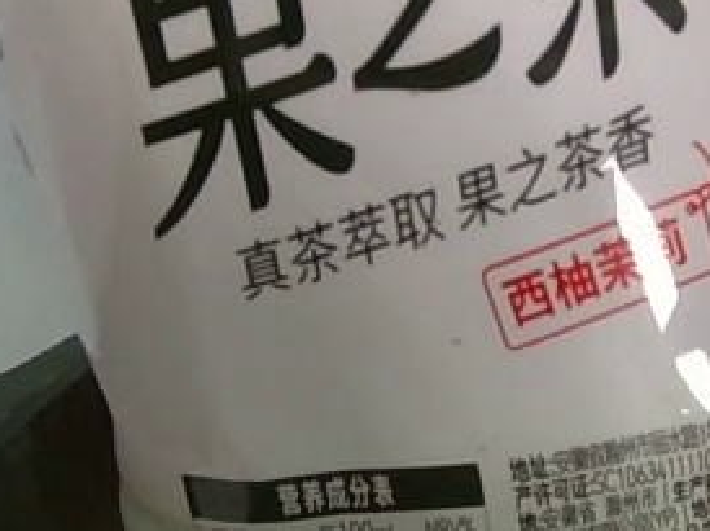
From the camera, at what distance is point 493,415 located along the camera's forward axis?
3.52 inches

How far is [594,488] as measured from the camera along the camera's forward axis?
0.09 metres

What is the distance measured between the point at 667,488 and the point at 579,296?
0.02m

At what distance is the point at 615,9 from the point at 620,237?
29 mm

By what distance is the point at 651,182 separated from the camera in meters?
0.11

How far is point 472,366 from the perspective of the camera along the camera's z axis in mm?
89

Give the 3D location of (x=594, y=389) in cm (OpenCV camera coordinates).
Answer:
(2.1, 1.1, 8.9)

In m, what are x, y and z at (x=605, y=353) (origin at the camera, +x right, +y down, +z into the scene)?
(0.022, 0.008, 0.088)

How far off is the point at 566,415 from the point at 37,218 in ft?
1.05

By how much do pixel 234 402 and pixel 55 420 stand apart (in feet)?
0.07

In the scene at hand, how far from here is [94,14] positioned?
11.0 centimetres

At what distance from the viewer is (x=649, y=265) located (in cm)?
9.0

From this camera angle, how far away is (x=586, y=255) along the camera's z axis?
0.281 ft

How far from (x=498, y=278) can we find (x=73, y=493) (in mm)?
53

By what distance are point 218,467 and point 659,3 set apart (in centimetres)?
6.4

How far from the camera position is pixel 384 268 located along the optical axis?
88mm

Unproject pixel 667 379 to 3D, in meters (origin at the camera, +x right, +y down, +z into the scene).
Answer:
(0.029, 0.010, 0.091)

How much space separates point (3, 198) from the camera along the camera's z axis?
0.38 metres
